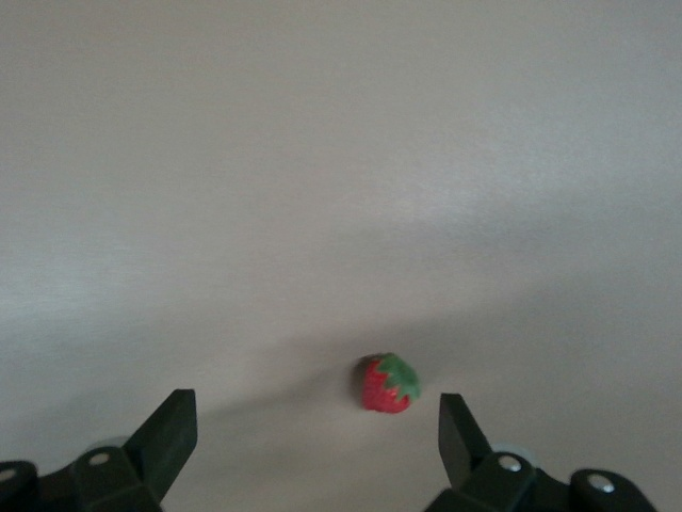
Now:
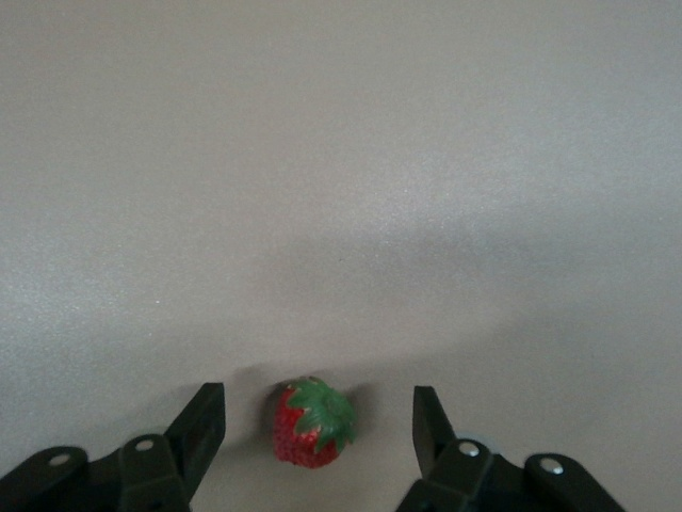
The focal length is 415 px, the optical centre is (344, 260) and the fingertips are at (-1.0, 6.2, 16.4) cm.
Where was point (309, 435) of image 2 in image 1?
[392, 391]
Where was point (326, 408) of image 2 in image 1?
[402, 373]
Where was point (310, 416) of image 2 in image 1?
[392, 379]
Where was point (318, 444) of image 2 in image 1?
[397, 397]
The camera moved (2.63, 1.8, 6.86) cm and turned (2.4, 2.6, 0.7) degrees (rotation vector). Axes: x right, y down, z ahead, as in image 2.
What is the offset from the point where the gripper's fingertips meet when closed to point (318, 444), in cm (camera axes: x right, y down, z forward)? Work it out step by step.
Same point in image 1: (397, 397)
Lens distortion: small
Without the rotation = (397, 397) rotated by (-2.4, -2.6, -0.7) degrees = (380, 415)
Parallax in x = 380 - 318 = 62 px
Pixels from centre = 380 - 344 = 36 px
Depth = (focal length * move right - pixels from centre * move ahead) / parallax = (415 * 2.63 - 36 * 6.86) / 62 = (1091.45 - 246.96) / 62 = 844.49 / 62 = 13.6 cm
Right of the camera = (x - centre x) * depth / focal length = (318 - 344) * 13.6 / 415 = -0.9 cm
Down from the camera = (y - centre y) * depth / focal length = (444 - 260) * 13.6 / 415 = 6.0 cm
Offset = (right, down, depth) - fingertips = (-0.9, 6.0, 13.6) - (-1.0, 6.2, 16.4) = (0.1, -0.2, -2.8) cm
Between the fingers? maybe
